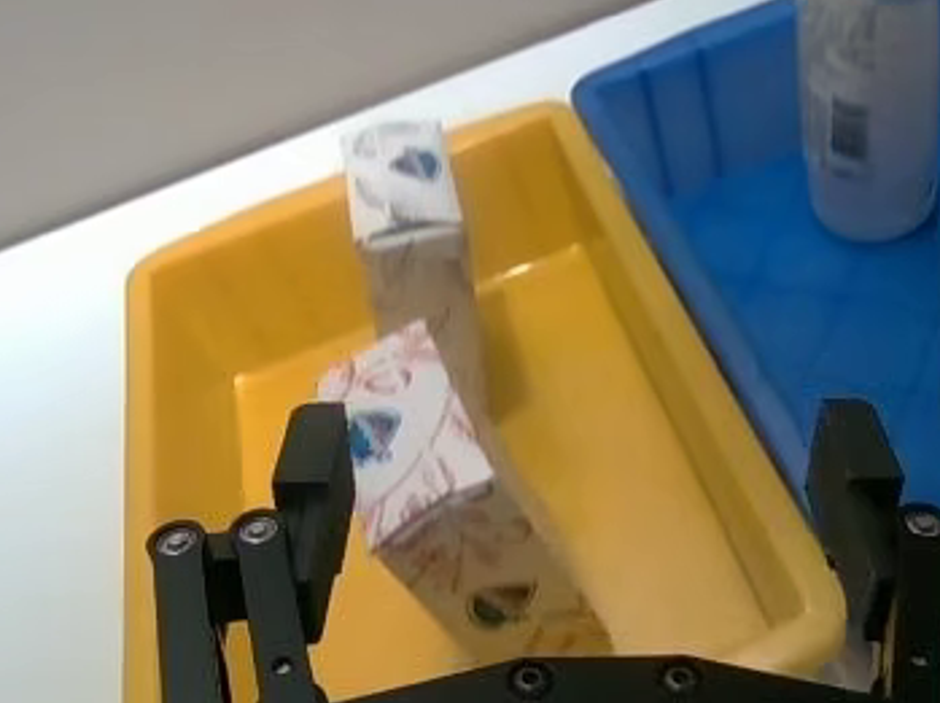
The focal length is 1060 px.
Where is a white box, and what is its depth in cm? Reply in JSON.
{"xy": [456, 531], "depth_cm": 26.3}
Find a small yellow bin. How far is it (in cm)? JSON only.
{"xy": [690, 545], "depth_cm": 36.1}
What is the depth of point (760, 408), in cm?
30.3
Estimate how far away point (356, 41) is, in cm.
53.9
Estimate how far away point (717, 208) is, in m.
0.466
